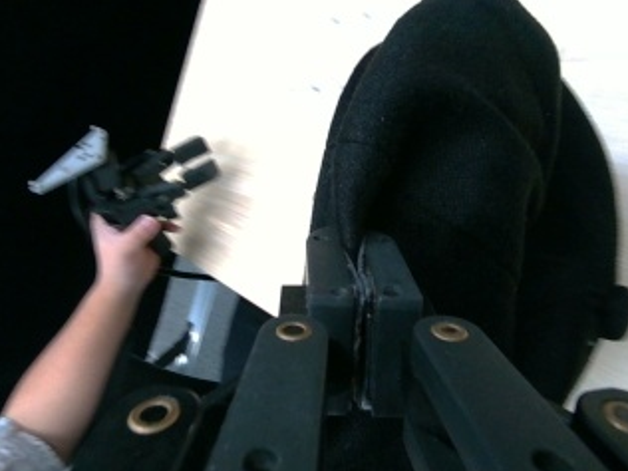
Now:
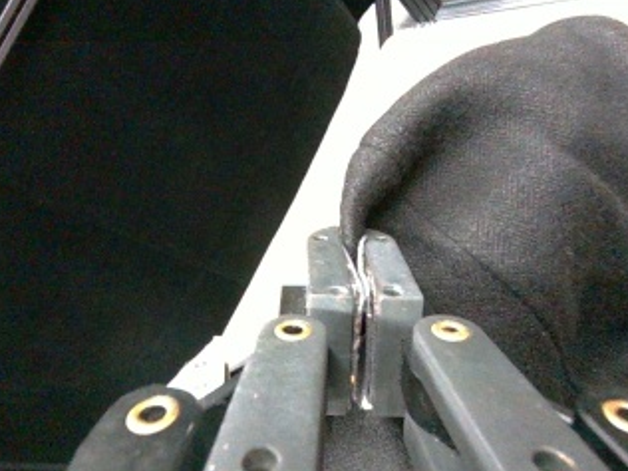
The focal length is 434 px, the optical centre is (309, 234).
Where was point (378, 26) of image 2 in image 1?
out of view
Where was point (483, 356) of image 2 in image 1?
on the gripper
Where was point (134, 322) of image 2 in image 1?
hidden
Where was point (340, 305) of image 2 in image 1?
moved
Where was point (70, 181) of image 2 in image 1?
out of view
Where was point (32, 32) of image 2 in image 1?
out of view
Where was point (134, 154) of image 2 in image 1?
[45, 57]
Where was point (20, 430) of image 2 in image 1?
[8, 344]
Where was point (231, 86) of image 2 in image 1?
out of view
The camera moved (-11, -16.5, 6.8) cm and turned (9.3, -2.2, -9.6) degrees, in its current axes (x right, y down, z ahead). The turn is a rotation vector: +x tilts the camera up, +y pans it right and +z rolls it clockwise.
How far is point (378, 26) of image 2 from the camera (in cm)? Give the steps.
Same point in image 1: out of view, so can't triangulate
Depth ~ 157.2 cm
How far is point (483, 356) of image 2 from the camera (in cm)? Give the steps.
Same point in image 1: it moves with the camera, so can't triangulate
Depth ~ 6.8 cm
